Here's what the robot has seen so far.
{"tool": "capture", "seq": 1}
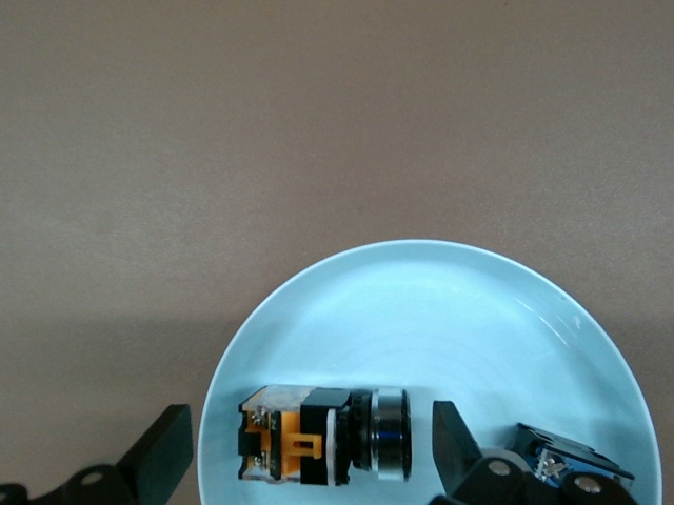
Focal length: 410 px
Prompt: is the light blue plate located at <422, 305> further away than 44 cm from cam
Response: no

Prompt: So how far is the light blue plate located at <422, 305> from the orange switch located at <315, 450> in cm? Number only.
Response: 7.5

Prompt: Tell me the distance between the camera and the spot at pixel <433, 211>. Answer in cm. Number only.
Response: 18.8

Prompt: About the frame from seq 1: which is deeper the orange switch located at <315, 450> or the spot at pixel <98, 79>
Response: spot at pixel <98, 79>

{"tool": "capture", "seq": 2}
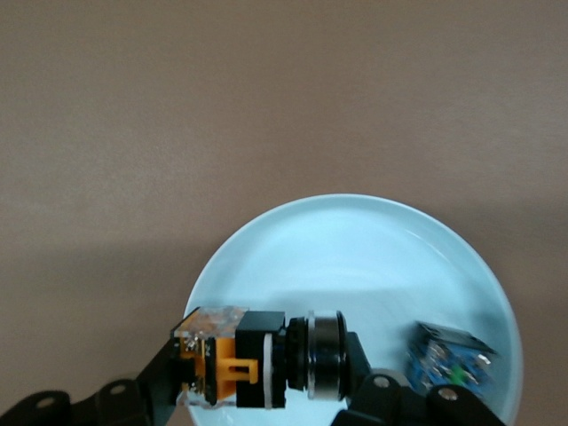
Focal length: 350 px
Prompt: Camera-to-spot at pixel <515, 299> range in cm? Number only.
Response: 19.7

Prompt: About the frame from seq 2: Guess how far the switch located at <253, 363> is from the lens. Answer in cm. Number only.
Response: 12.5

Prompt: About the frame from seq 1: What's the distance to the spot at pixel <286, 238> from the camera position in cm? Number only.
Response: 19.4

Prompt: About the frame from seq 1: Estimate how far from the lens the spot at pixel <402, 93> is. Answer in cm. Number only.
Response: 19.3

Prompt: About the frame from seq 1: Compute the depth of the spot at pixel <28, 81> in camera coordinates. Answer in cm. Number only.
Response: 21.6

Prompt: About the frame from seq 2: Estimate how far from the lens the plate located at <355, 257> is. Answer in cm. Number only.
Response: 20.1

